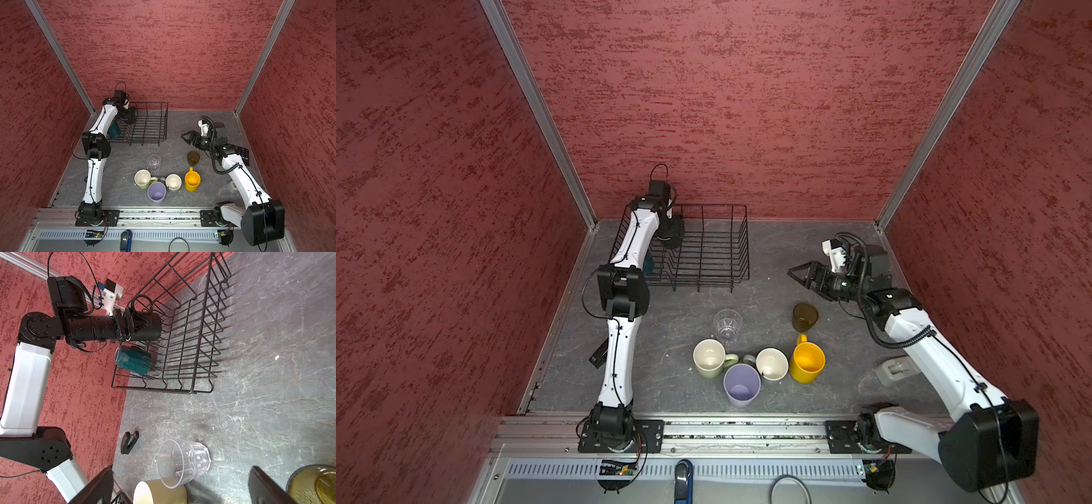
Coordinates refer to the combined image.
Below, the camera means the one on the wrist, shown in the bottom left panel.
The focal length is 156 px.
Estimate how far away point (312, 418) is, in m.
0.229
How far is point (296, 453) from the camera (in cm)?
23.5
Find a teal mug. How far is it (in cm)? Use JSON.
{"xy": [133, 360], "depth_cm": 53.5}
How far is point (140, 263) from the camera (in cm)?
51.7
